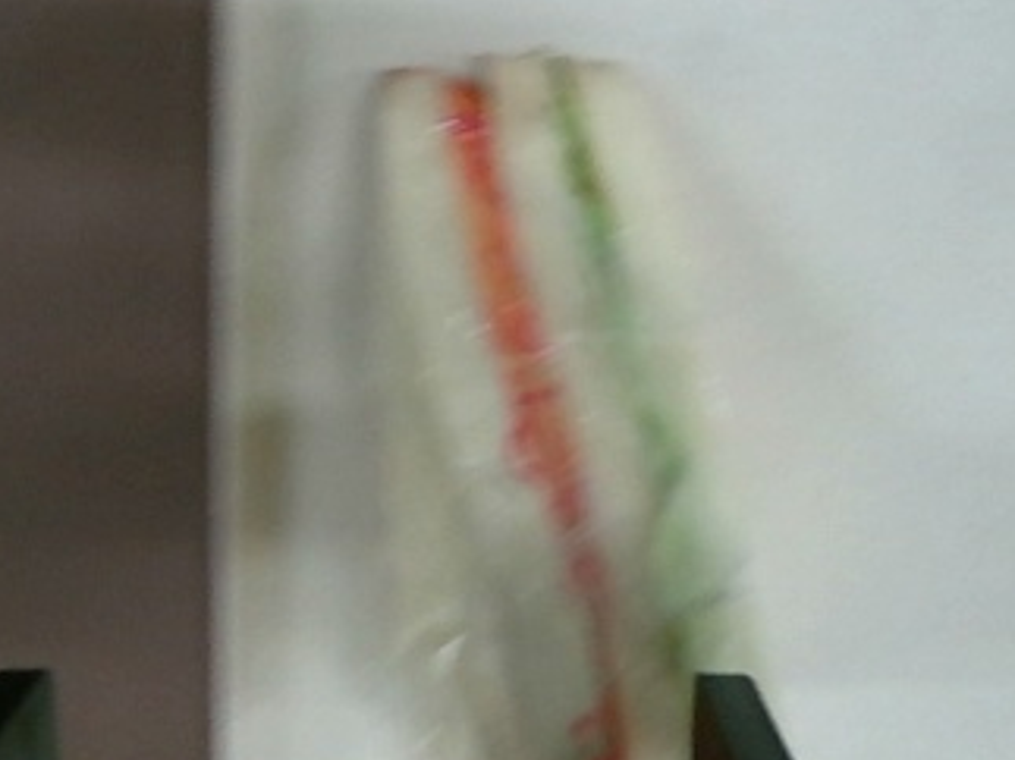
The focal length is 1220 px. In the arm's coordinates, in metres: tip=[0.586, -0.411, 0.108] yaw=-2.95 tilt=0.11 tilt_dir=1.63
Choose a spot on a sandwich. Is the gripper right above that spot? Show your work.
Sandwich: pixel (545, 482)
Where the gripper would land: (406, 527)
Gap right in the picture ≈ 0.023 m
Gap up in the picture ≈ 0.018 m
Picture right, in the arm's axes = (cos(yaw), sin(yaw)) = (cos(-2.95), sin(-2.95)) = (-0.982, -0.190)
Picture up, in the arm's axes = (-sin(yaw), cos(yaw)) = (0.190, -0.982)
Move = gap right × picture right + gap up × picture up = 0.023 × (-0.982, -0.190) + 0.018 × (0.190, -0.982) = (-0.019, -0.022) m
New position = tip + move = (0.586, -0.411) + (-0.019, -0.022) = (0.567, -0.433) m
Length of the move = √((-0.019)² + (-0.022)²) = 0.029 m
Lined up (within 0.02 m)? 0.029 ≥ 0.02, so no
